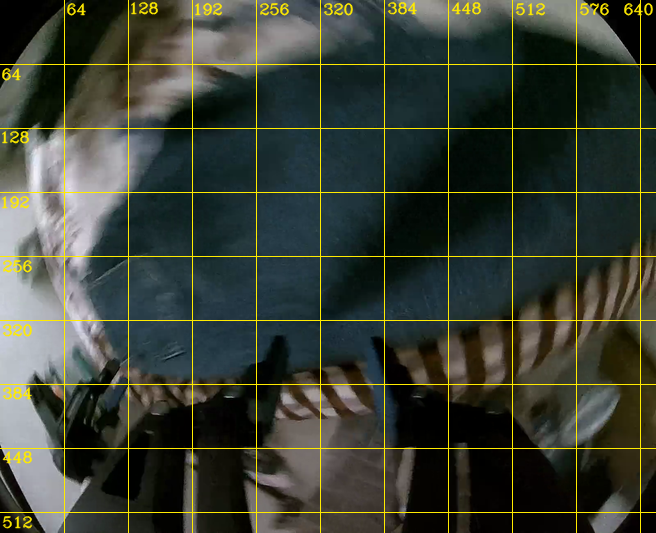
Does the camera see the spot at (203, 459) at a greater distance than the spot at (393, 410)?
Nope.
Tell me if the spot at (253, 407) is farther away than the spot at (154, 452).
Yep.
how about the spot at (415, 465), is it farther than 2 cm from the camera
Yep.
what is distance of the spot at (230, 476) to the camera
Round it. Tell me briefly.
Approximately 4 cm.
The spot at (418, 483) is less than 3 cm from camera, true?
Nope.
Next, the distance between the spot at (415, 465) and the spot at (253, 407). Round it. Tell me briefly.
Best guess: 5 cm.
